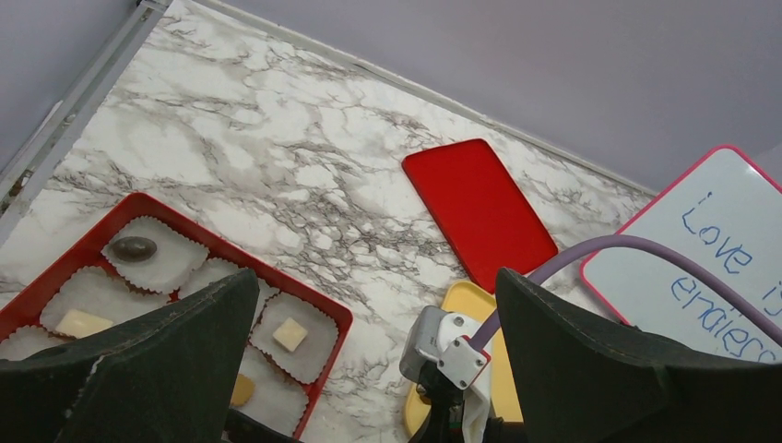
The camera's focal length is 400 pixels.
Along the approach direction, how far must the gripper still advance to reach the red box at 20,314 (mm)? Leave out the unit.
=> 73
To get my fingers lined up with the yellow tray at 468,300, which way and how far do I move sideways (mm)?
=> right 111
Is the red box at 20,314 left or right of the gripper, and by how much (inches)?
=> left 11.6
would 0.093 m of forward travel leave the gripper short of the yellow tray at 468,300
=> yes
